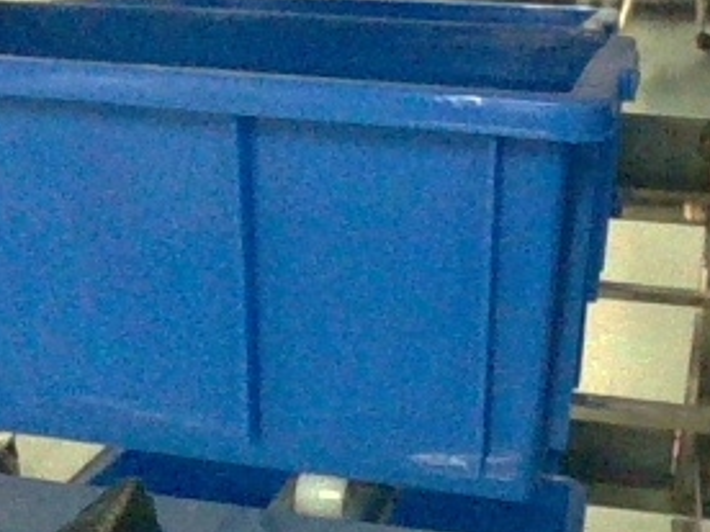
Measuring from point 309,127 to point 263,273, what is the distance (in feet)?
0.218

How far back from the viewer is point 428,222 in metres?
0.402

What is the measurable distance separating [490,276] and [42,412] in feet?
0.727

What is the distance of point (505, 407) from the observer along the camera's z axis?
1.384 ft

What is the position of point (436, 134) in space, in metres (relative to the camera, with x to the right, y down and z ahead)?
(0.030, -0.049, 0.387)

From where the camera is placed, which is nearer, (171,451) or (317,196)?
(317,196)

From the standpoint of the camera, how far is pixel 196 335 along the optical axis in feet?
1.481

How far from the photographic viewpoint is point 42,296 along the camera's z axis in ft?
1.542

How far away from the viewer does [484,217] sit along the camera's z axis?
1.286 ft

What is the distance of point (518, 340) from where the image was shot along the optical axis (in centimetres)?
41.0

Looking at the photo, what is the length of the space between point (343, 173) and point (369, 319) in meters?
0.062

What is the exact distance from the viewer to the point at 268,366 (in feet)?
1.464

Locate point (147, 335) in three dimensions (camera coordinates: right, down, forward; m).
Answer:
(-0.087, 0.030, 0.460)

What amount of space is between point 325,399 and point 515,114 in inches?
5.93

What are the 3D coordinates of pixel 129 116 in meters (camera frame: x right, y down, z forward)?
(-0.087, -0.058, 0.426)

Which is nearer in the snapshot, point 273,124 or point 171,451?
point 273,124

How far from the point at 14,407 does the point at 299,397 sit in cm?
13.8

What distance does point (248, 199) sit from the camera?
419 millimetres

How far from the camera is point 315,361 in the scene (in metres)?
0.439

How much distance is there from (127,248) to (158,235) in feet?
0.053
